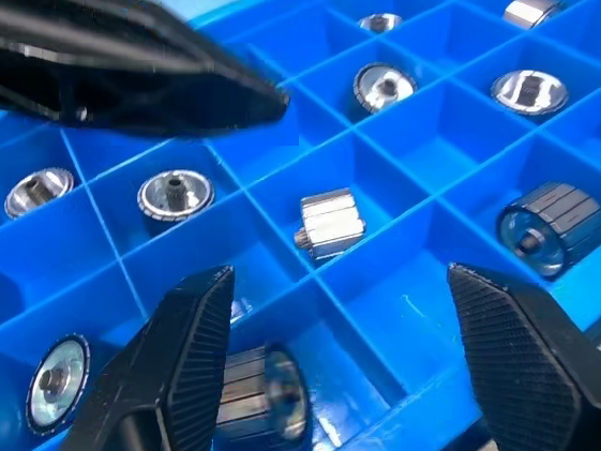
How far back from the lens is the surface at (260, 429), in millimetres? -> 122 millimetres.
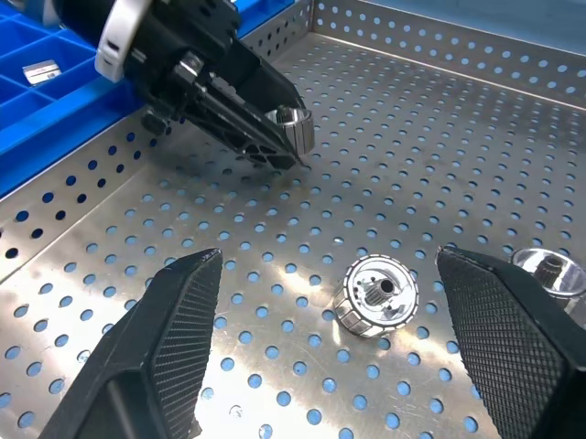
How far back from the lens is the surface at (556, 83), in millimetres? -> 345 millimetres.
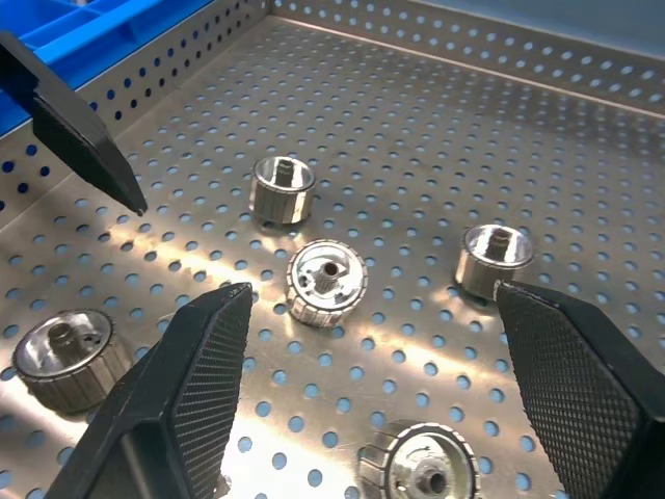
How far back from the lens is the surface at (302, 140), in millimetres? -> 307 millimetres.
